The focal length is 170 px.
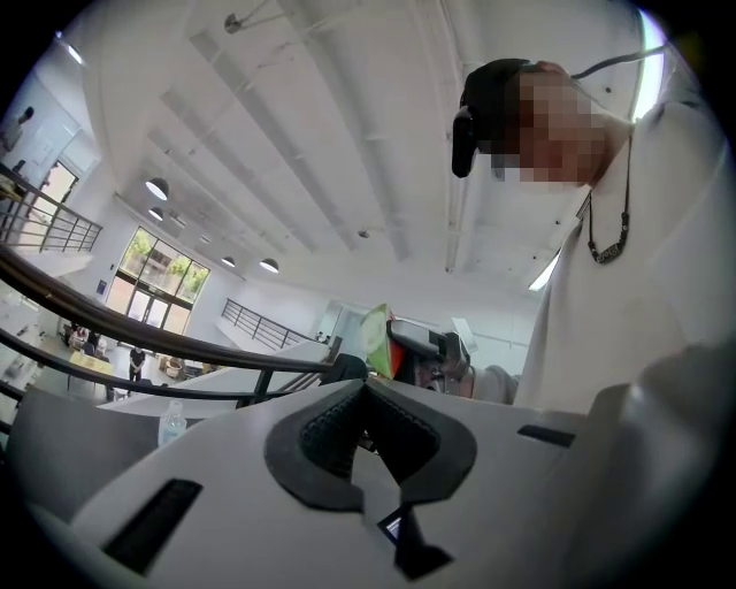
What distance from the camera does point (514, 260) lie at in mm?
2575

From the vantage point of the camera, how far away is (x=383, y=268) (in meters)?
4.396

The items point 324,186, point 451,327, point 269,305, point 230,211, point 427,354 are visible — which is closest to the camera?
point 427,354

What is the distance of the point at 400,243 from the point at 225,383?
12.829ft

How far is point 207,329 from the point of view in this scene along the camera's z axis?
17.327 feet

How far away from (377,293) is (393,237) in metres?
1.416

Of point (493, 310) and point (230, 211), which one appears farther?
point (230, 211)

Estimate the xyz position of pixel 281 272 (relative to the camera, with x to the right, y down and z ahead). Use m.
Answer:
(-2.885, -0.738, 5.677)

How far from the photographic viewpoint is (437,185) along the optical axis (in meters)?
2.178

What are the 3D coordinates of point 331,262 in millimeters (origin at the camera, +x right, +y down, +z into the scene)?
(-970, -904, 5061)

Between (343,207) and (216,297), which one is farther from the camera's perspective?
(216,297)

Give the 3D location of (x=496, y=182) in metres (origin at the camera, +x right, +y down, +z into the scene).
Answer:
(1.636, -1.382, 1.639)

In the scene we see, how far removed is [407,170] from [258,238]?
4.946m

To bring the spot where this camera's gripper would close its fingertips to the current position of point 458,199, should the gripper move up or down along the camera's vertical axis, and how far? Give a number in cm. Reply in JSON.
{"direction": "up", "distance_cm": 127.8}

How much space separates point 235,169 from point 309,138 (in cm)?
192.3

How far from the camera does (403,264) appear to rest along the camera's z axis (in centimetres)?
422.9

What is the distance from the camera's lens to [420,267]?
4.018 m

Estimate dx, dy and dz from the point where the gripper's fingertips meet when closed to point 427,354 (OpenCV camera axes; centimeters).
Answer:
(7.5, 2.9, 10.7)

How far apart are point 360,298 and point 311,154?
321.7 centimetres

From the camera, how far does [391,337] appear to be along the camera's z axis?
0.660 ft

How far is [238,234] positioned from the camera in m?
4.799

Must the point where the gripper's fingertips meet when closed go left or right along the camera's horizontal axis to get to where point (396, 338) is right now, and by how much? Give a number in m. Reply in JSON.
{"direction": "right", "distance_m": 0.030}

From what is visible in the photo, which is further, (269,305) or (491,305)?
(269,305)

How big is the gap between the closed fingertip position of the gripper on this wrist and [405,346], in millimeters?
112

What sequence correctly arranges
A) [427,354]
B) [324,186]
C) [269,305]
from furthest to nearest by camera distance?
[269,305]
[324,186]
[427,354]

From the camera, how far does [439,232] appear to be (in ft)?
9.901

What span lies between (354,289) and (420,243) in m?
1.974
